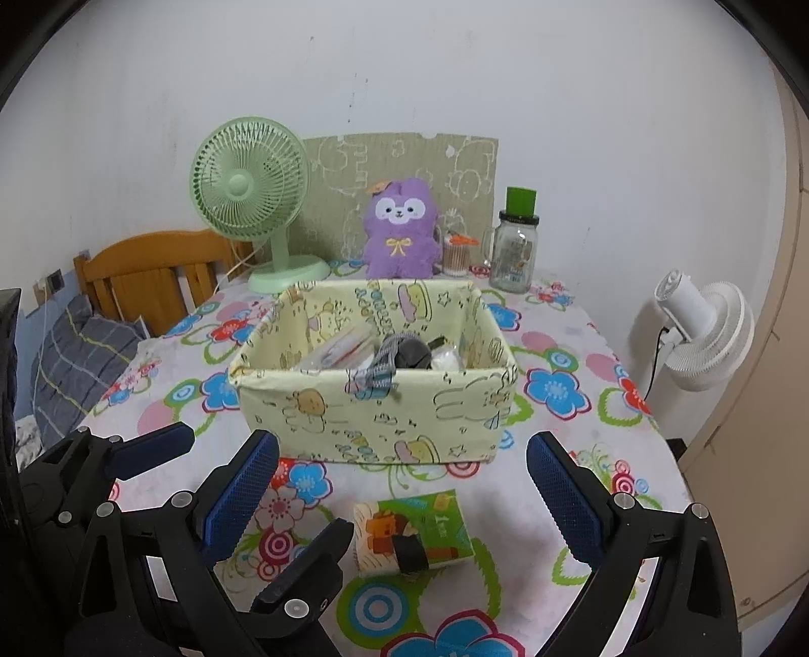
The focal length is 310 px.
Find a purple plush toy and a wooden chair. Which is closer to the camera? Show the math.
Purple plush toy: pixel (401, 227), depth ~ 52.3 cm
Wooden chair: pixel (151, 273), depth ~ 70.9 cm
Depths: 52.3 < 70.9
Closer to the camera: purple plush toy
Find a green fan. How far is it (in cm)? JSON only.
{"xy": [252, 201], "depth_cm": 41.1}
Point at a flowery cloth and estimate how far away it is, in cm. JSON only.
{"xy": [556, 323], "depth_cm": 44.3}
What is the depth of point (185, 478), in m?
0.214
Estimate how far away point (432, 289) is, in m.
0.314
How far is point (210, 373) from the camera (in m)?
0.342
